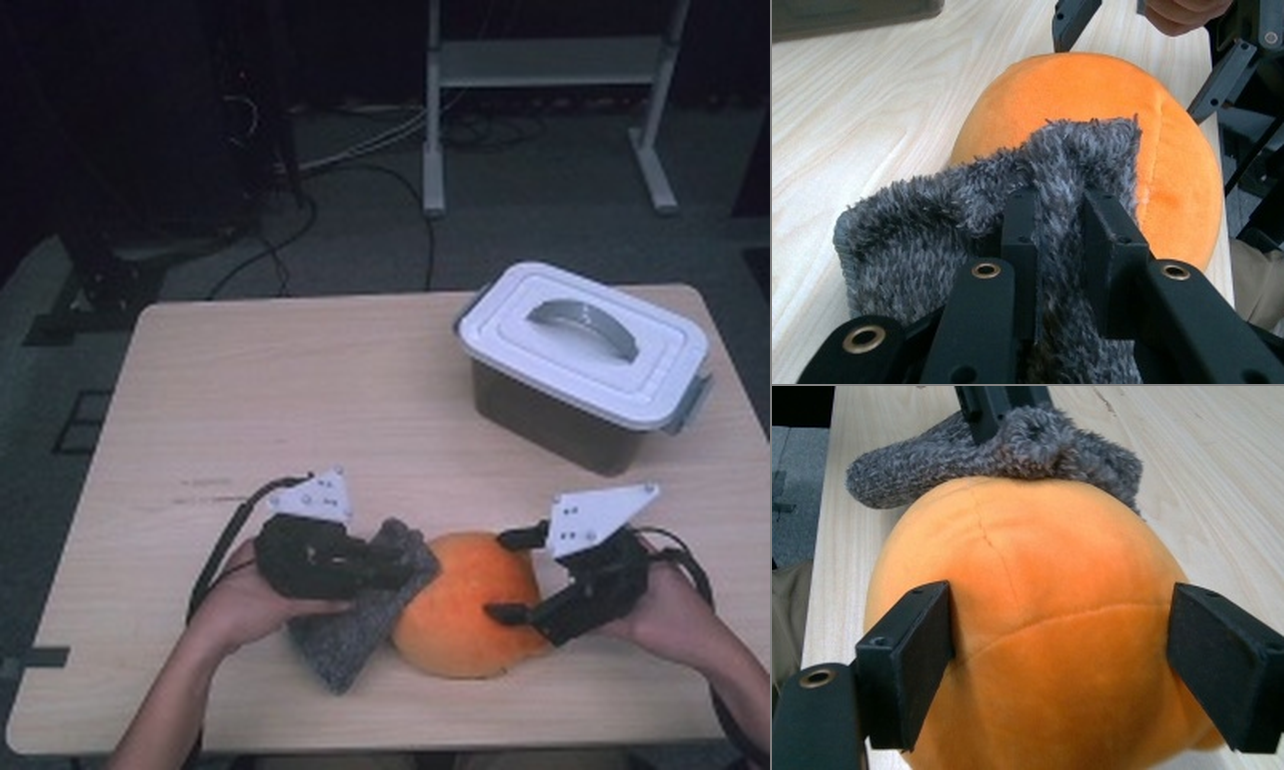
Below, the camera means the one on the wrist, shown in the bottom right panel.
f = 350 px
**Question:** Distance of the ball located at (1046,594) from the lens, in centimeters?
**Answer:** 8.7 centimeters

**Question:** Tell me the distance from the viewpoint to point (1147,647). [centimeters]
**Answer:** 9.2 centimeters

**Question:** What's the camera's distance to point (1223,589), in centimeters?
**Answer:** 21.8 centimeters

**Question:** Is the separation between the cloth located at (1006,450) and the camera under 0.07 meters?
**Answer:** no

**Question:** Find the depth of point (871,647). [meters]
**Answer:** 0.062 meters

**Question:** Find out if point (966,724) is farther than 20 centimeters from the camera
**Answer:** no

